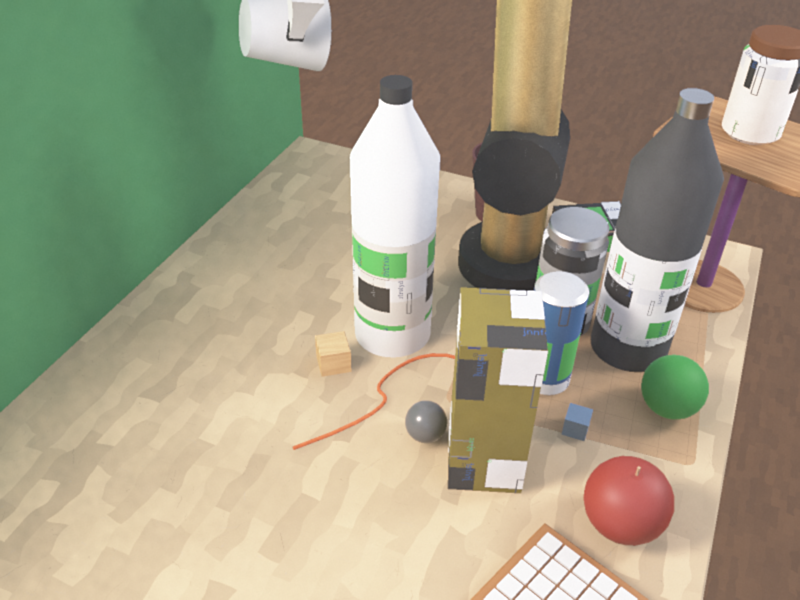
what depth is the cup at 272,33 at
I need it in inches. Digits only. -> 34.8
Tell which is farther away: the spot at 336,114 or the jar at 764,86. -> spot at 336,114
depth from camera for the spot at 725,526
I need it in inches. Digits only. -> 60.9
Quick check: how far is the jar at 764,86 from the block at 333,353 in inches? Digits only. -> 20.5
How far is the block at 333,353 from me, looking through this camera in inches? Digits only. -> 34.6
